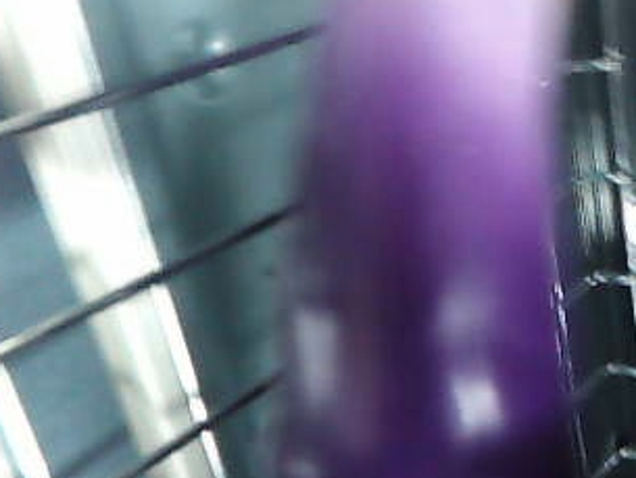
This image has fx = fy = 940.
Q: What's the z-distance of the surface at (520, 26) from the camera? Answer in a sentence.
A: In camera coordinates, the surface at (520, 26) has a depth of 5 in.
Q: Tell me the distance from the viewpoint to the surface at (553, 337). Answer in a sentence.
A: From where the picture was taken, the surface at (553, 337) is about 5 in away.
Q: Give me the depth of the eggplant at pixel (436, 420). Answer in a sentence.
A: The distance from the camera to the eggplant at pixel (436, 420) comes out to 4 in.
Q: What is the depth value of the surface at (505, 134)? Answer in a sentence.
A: Seen from the camera, the surface at (505, 134) lies at a depth of 4 in.
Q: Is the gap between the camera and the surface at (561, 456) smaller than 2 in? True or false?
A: false
